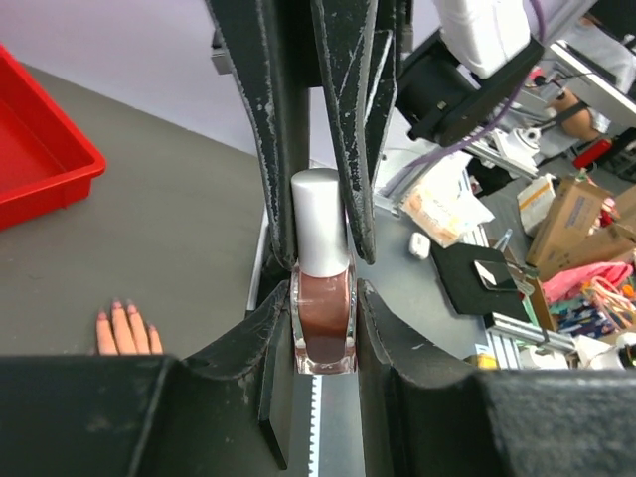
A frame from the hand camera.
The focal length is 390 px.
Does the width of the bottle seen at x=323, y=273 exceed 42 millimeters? no
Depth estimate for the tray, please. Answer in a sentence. It's roughly 561 millimeters from the lens.
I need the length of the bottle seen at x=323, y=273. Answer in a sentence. That's around 65 millimeters.
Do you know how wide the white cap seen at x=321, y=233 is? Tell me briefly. 14 millimeters, roughly.
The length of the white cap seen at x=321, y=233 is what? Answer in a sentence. I make the white cap seen at x=321, y=233 about 32 millimeters.
